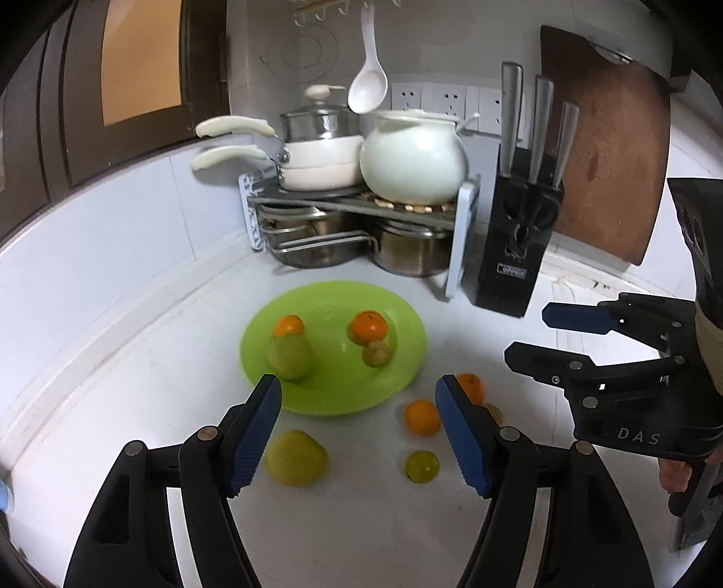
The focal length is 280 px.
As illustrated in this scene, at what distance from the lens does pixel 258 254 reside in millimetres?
551

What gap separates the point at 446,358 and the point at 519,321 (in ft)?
0.482

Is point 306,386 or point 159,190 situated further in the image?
point 159,190

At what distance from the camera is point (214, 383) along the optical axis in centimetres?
29.3

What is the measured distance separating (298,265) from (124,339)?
1.112 ft

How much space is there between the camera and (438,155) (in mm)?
297

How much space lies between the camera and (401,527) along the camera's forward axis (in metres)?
0.172

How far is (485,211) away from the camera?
48.9cm

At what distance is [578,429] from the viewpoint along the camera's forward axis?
0.264 feet

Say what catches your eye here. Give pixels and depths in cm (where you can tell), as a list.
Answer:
- orange (421,416): 23.0 cm
- pot rack (357,204): 38.4 cm
- white counter (362,534): 16.8 cm
- knife block (518,253): 32.8 cm
- cutting board (615,149)
- green plate (398,380): 27.5 cm

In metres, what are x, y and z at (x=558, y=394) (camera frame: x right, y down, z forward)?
(0.238, 0.103, 0.258)

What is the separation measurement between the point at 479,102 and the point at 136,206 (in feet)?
1.969

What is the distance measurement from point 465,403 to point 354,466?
172 mm

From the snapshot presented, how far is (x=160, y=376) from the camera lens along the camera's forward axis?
0.294 m

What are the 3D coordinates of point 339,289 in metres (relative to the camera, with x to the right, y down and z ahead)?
(-0.028, -0.027, 0.408)

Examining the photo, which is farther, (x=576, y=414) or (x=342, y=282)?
(x=342, y=282)

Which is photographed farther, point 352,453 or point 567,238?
point 567,238

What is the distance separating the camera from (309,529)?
0.562 ft
